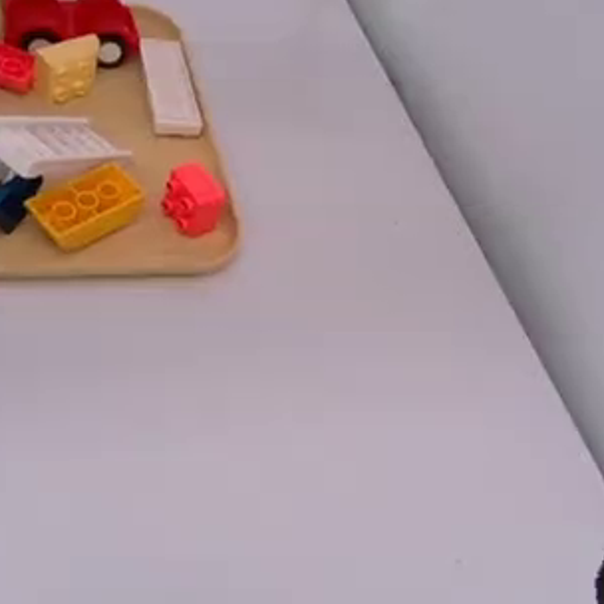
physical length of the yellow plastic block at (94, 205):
2.4 inches
